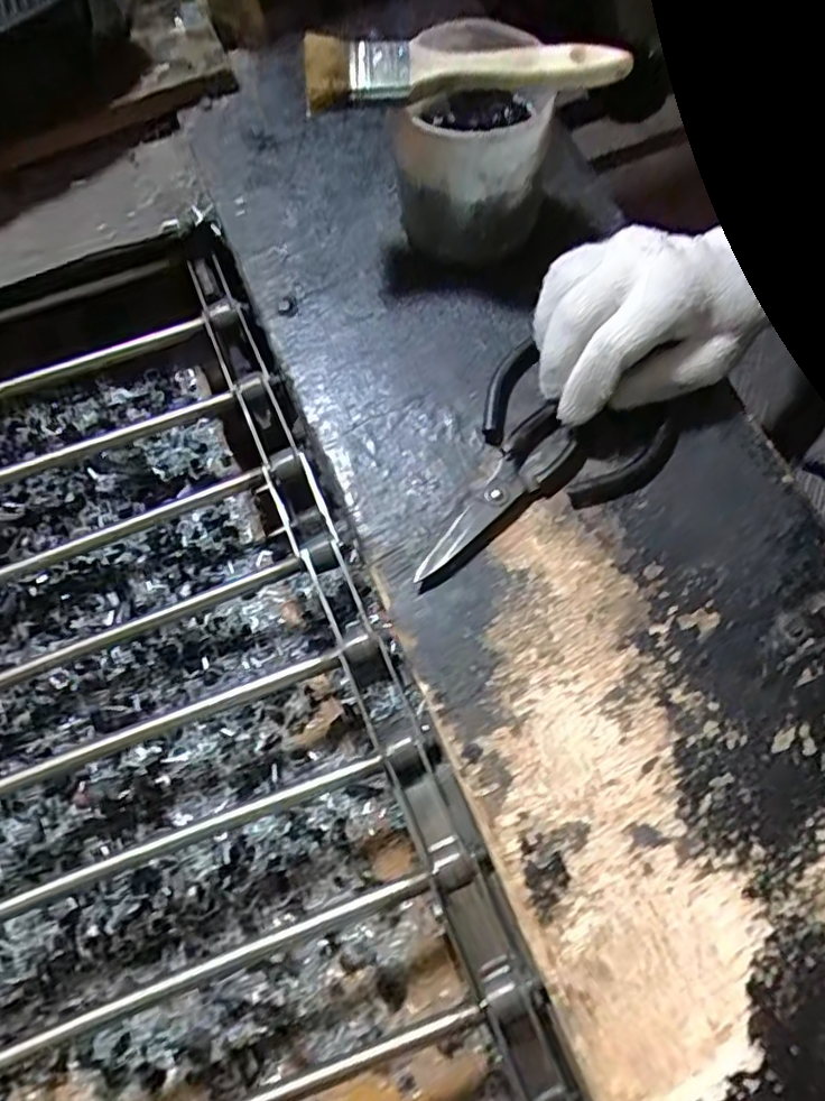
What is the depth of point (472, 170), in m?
0.367
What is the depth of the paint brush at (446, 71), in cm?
35.7
